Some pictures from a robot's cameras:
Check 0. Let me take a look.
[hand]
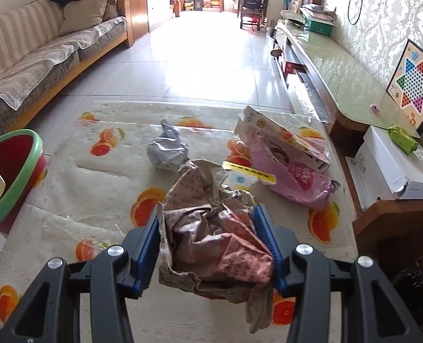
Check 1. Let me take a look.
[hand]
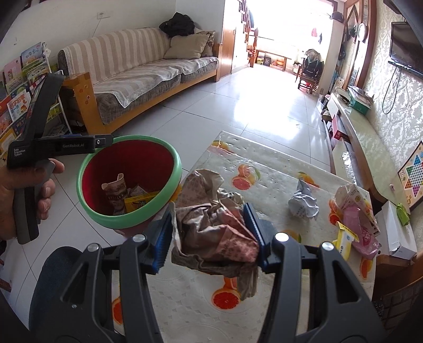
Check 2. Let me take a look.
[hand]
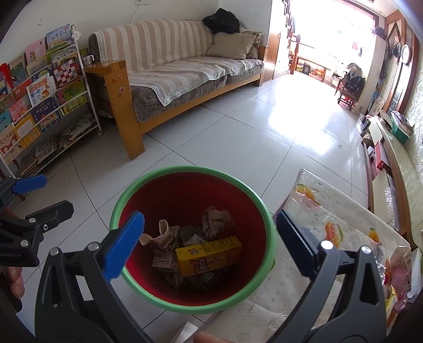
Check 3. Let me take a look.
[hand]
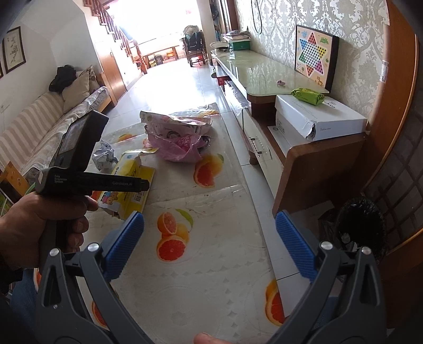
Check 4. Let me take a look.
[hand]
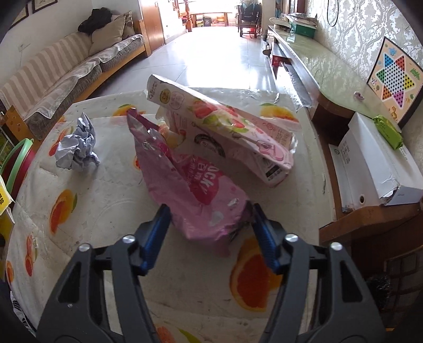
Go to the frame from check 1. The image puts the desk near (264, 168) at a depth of 37.2 centimetres.
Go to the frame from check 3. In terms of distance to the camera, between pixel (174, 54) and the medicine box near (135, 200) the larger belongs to pixel (174, 54).
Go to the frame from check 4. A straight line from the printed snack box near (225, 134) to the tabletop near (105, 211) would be 14.3 centimetres long.
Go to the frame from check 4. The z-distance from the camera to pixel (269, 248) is 7.4 centimetres.
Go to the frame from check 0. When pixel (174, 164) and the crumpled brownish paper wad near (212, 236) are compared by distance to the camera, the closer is the crumpled brownish paper wad near (212, 236).
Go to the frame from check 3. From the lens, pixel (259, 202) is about 71.2 centimetres away.
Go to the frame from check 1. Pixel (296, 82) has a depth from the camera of 275.5 centimetres.
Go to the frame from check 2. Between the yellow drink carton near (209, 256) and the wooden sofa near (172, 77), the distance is 100.5 centimetres.
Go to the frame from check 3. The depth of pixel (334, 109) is 41.6 centimetres.
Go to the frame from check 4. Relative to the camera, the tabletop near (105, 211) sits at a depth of 14.1 centimetres.
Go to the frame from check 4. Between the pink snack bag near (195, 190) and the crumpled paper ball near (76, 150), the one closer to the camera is the pink snack bag.
